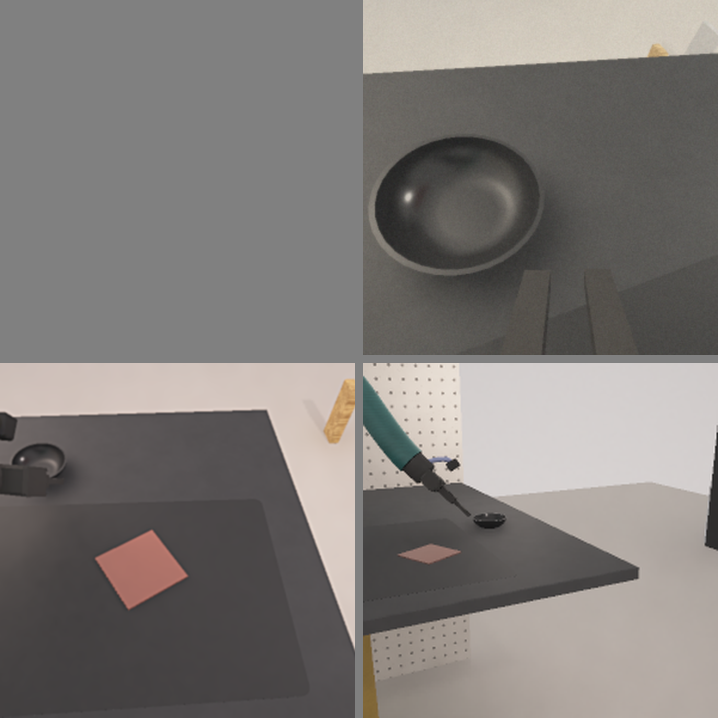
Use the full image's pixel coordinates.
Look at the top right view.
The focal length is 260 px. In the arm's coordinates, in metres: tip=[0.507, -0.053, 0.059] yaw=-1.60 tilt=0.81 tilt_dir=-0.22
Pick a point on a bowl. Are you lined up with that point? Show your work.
Bowl: at (456, 204)
Spot straight below the gripper: (552, 297)
Gap right in the image ~ -0.069 m
Gap up in the image ~ 0.058 m
Image right, in the arm's axes = (cos(yaw), sin(yaw)) = (cos(-1.60), sin(-1.60)) = (-0.029, -1.000)
Image up, in the arm's axes = (-sin(yaw), cos(yaw)) = (1.000, -0.029)
Move = gap right * image right + gap up * image up = -0.069 * (-0.029, -1.000) + 0.058 * (1.000, -0.029) = (0.060, 0.067) m
New position = tip + move = (0.507, -0.053) + (0.060, 0.067) = (0.567, 0.014) m
Distance to move = sqrt(0.060**2 + 0.067**2) = 0.090 m
Lined up (within 0.02 m)? 0.090 >= 0.02, so no
